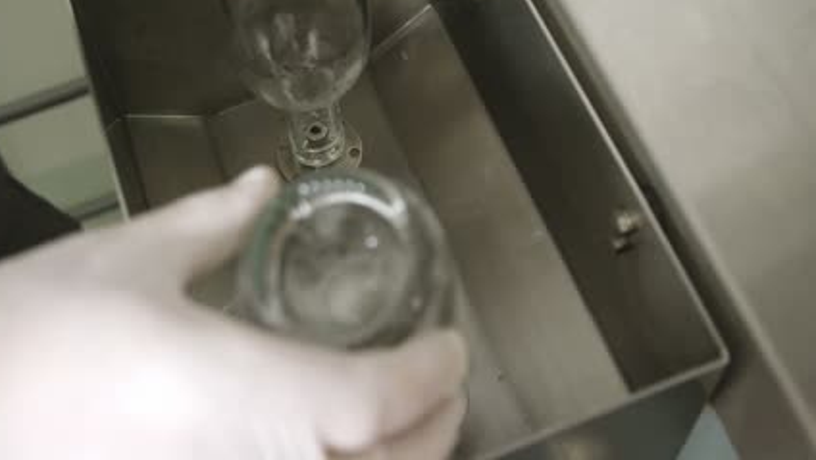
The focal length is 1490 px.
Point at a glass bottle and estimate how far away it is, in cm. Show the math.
Position in the image: (347, 262)
Edge pixels: (241, 258), (455, 266)
Size in pixels = sqrt((455 - 241)**2 + (266 - 258)**2) = 214 px
True size ~ 6.6 cm
Depth = focal length * true size / size in pixels = 1490 * 6.6 / 214 = 46.0 cm
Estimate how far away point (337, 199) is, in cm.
46.1
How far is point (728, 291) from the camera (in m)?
0.501
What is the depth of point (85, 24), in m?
0.641
